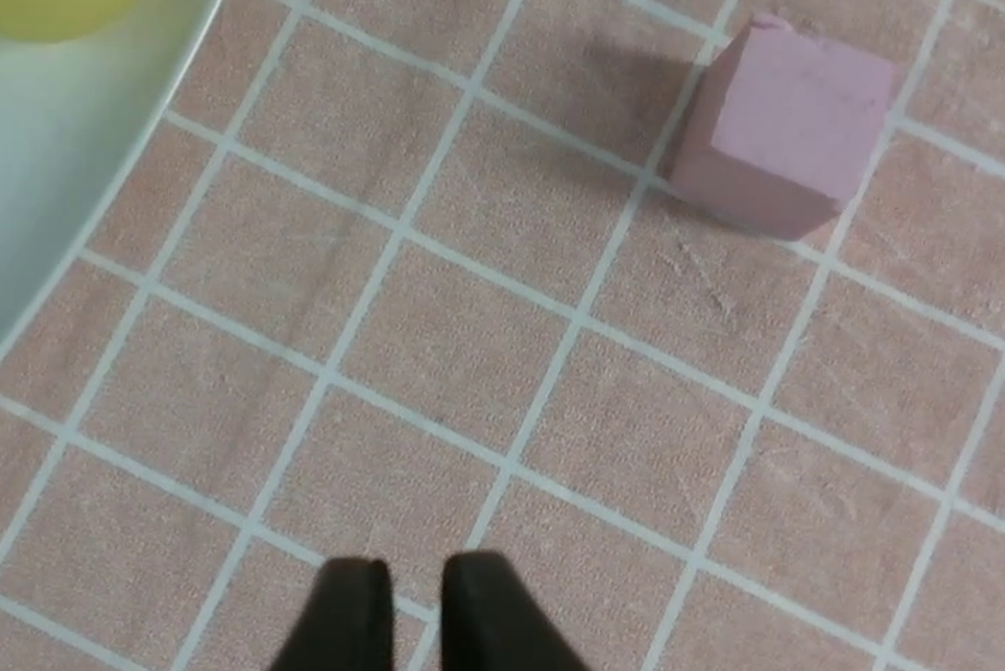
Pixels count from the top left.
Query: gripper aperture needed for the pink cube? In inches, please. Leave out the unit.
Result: 1.6
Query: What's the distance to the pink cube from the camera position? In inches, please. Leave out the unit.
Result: 11.3
